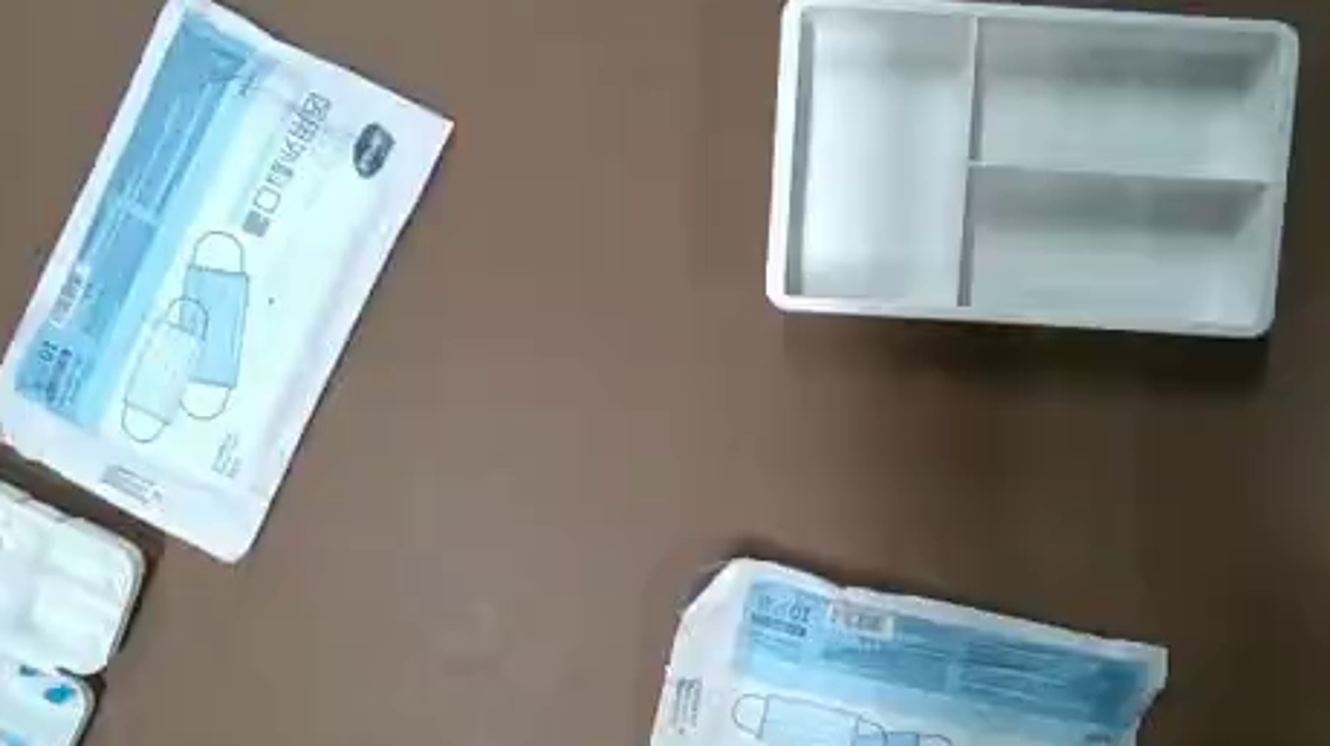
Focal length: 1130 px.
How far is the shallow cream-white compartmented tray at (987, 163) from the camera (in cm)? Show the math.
True span ≈ 23.5 cm
Edges: (777, 149), (1285, 181)
Apparent span = sqrt((1285 - 777)^2 + (181 - 149)^2) = 509 px
Depth = focal length * true span / apparent span = 1130 * 23.5 / 509 = 52.2 cm
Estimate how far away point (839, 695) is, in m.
0.56
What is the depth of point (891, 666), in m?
0.56
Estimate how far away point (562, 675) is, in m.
0.57
